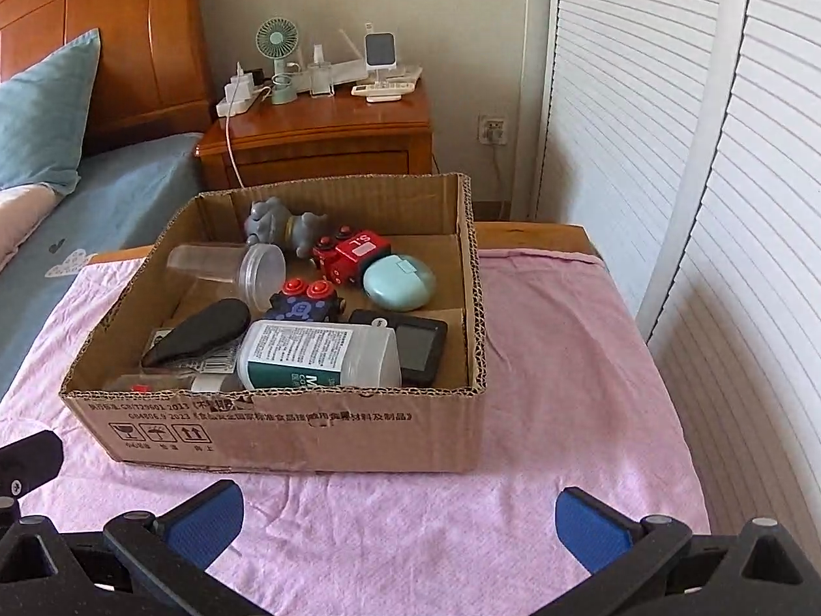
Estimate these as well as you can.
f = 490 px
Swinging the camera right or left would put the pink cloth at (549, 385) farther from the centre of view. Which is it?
left

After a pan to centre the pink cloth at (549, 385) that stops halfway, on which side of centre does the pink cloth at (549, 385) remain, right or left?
right

